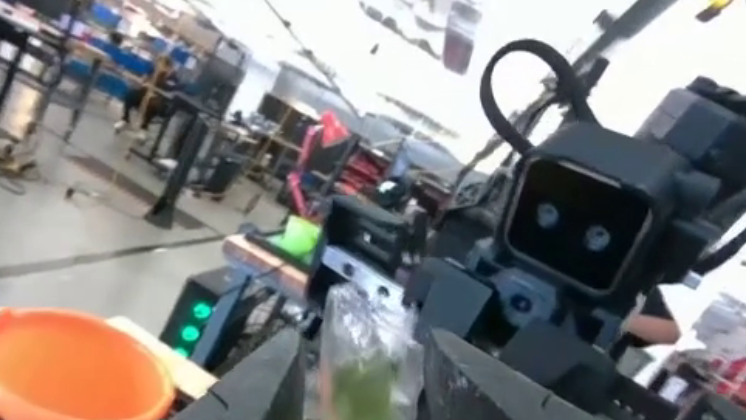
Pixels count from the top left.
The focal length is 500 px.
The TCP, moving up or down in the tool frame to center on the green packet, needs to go 0.4 inches down.
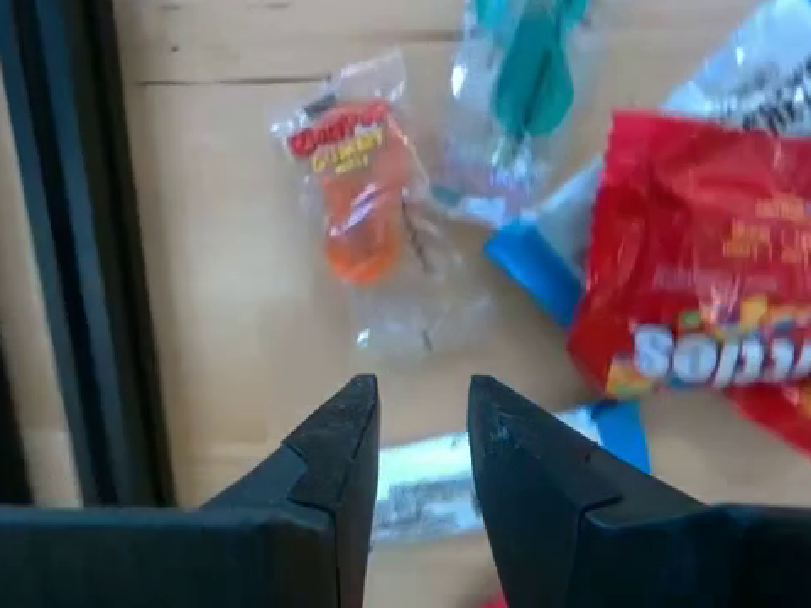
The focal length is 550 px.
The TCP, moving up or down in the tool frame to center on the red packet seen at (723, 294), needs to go 0.6 inches up.
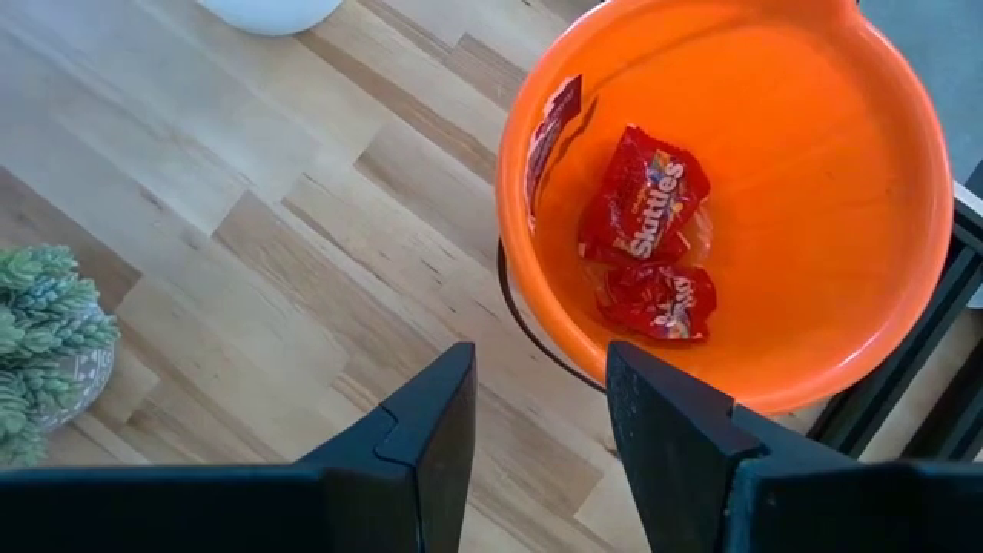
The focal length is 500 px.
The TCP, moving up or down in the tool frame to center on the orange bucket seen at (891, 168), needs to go 1.1 inches up.
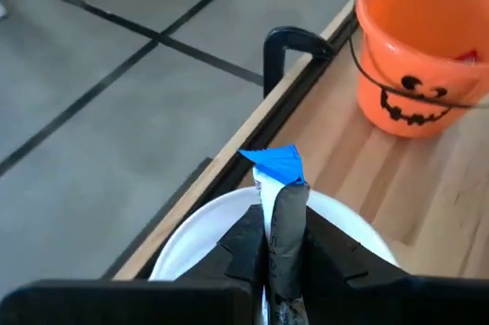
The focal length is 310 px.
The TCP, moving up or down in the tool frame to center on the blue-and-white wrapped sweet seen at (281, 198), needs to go 0.8 inches up.
